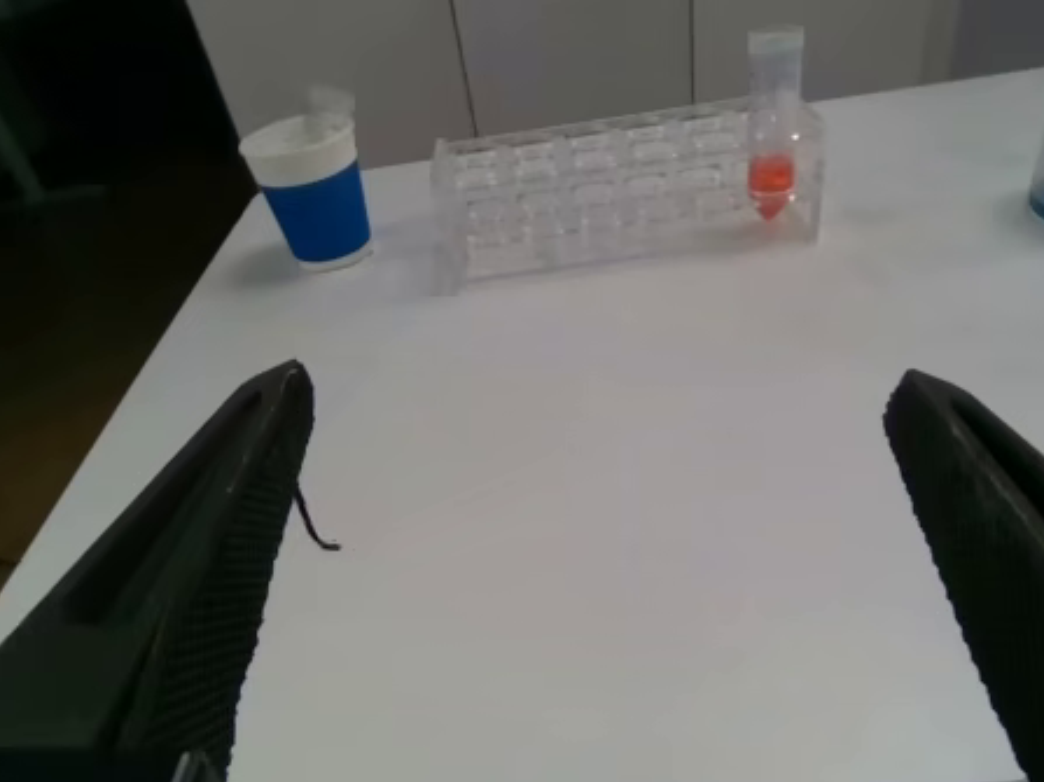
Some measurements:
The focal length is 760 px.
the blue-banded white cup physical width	6.3 cm
